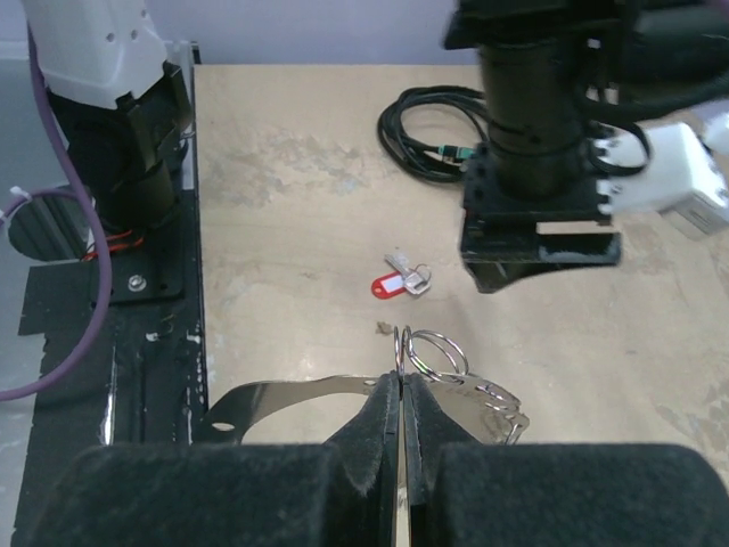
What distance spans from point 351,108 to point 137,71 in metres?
0.31

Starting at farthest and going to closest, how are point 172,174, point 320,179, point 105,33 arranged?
point 320,179 → point 172,174 → point 105,33

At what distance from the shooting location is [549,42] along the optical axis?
0.711 ft

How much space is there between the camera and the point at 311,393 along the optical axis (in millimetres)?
390

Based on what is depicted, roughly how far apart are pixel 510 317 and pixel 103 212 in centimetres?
36.2

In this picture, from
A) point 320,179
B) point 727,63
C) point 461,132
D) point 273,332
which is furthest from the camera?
point 461,132

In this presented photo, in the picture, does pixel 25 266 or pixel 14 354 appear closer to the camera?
pixel 14 354

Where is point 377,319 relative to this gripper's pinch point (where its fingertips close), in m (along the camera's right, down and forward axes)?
(0.001, 0.012, 0.287)

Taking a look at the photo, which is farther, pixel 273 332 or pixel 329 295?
pixel 329 295

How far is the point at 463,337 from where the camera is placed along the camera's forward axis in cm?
43.1

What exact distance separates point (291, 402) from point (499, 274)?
0.610ft

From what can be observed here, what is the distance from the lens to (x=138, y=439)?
1.163 ft

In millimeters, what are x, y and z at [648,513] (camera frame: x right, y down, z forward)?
(18, 15, 30)

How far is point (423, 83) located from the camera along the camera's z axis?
66.5 cm

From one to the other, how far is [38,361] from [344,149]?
0.35 m

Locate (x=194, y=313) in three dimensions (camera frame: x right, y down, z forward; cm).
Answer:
(-13.9, 3.3, 42.1)

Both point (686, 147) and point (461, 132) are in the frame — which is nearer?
point (686, 147)

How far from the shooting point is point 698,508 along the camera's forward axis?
0.03 metres

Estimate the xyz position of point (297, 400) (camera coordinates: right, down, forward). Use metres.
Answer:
(-0.051, 0.098, 0.387)

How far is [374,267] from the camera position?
470 mm

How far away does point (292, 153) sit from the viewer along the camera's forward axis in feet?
1.82

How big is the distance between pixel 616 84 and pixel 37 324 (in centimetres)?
42.6

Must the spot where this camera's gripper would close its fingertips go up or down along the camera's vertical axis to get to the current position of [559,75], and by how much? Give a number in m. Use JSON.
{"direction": "up", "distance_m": 0.122}

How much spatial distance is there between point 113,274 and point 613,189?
0.38 m

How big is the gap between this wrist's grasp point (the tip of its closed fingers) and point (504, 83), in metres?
0.16

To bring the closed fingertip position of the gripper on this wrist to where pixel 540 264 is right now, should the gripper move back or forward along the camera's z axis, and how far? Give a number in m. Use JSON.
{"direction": "forward", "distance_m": 0.171}

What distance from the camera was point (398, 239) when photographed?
1.616ft
